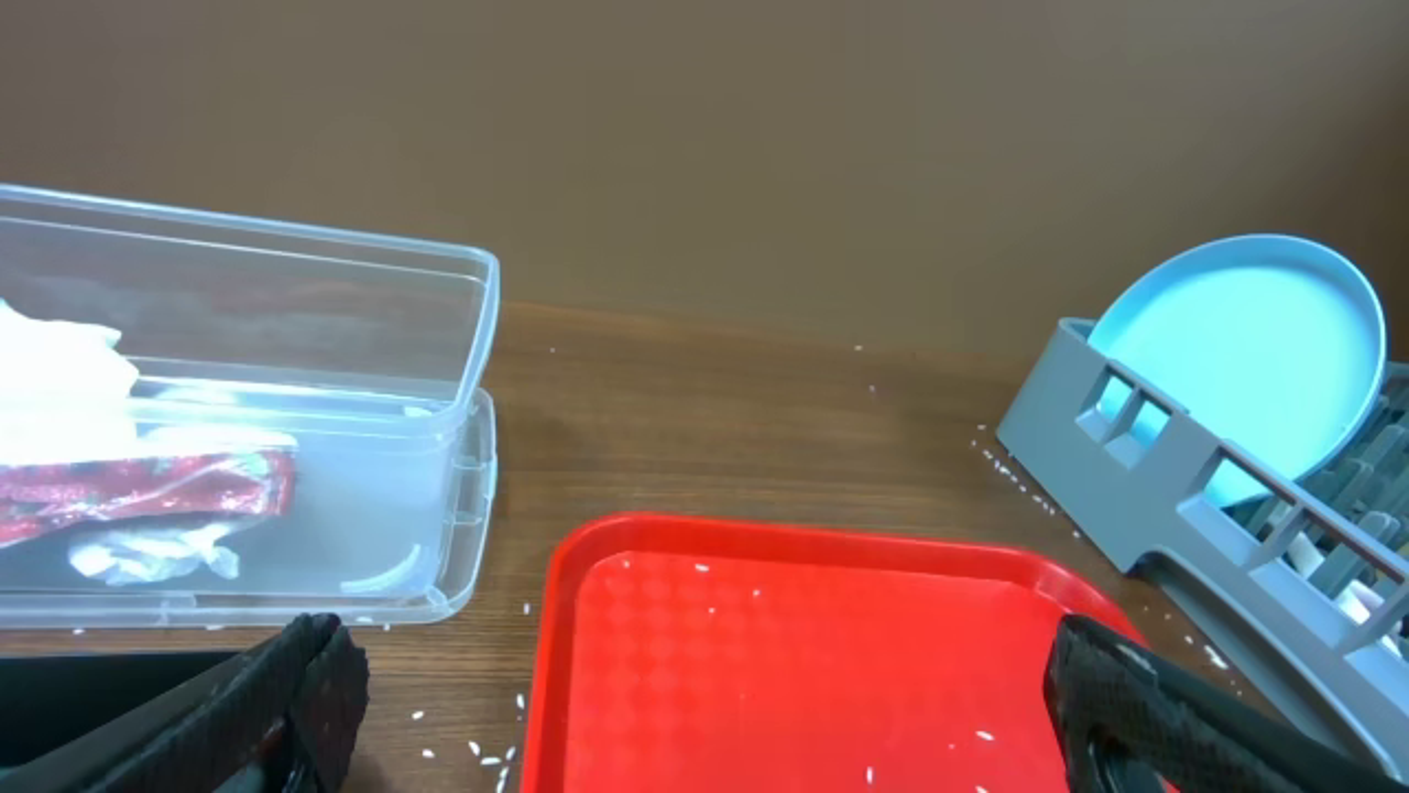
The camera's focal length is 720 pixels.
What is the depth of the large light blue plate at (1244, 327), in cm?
43.9
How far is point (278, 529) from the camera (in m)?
0.295
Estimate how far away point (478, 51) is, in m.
0.501
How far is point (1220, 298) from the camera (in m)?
0.458
